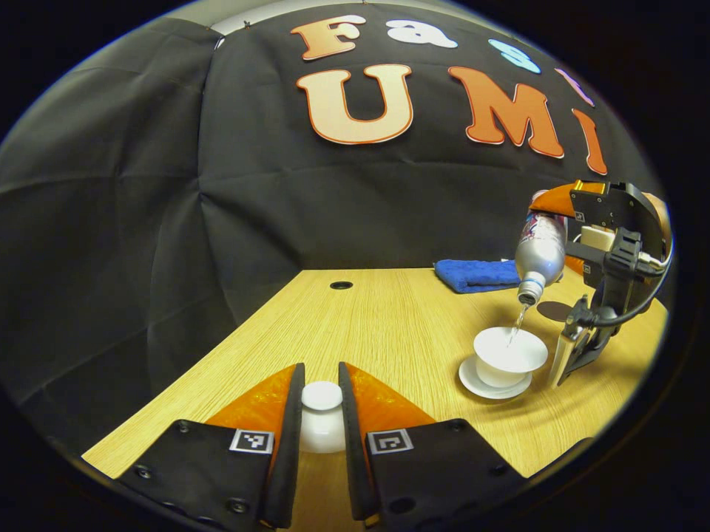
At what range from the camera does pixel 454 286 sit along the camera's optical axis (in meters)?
0.493

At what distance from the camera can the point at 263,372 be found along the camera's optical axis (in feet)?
0.785

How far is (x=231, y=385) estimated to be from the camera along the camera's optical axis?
0.205 meters

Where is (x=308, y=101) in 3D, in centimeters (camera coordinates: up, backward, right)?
(50.9, -48.7, -10.2)

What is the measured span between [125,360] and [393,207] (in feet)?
2.480

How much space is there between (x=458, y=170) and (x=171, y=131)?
0.742m

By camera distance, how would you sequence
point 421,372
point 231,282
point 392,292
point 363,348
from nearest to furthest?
point 421,372, point 363,348, point 392,292, point 231,282

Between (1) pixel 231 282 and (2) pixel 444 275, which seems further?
(1) pixel 231 282

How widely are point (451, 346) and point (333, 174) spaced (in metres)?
0.513

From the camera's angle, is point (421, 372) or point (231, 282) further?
point (231, 282)

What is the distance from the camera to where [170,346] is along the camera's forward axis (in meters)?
0.400

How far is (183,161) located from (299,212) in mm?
357

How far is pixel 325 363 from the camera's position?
0.887ft

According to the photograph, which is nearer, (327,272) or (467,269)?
(467,269)

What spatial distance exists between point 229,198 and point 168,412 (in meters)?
0.580

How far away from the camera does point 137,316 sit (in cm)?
32.3

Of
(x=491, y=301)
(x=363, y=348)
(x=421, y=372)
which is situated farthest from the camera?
(x=491, y=301)

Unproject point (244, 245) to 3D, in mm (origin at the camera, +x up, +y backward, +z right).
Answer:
(66, -598, -302)

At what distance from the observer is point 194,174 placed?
474mm

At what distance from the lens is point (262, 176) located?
551 mm

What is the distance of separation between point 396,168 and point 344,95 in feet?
0.898

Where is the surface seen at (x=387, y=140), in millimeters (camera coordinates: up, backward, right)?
(363, -524, 97)

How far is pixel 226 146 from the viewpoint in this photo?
495 millimetres
